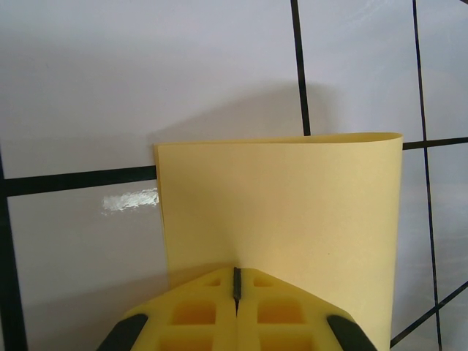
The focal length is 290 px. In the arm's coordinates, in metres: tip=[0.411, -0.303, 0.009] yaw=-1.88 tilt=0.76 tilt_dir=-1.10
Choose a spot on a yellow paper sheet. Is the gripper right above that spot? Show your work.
Yellow paper sheet: pixel (301, 210)
Going straight down, the gripper lands at: (231, 280)
Error right in the picture ~ 0.022 m
Error up in the picture ~ 0.023 m
Picture right, in the arm's axes = (cos(yaw), sin(yaw)) = (cos(-1.88), sin(-1.88)) = (-0.304, -0.953)
Picture up, in the arm's axes = (-sin(yaw), cos(yaw)) = (0.953, -0.304)
Move = error right * picture right + error up * picture up = 0.022 * (-0.304, -0.953) + 0.023 * (0.953, -0.304) = (0.015, -0.028) m
New position = tip + move = (0.411, -0.303) + (0.015, -0.028) = (0.426, -0.331) m
Distance to move = sqrt(0.015**2 + (-0.028)**2) = 0.032 m
Lined up (within 0.02 m)? 0.032 >= 0.02, so no
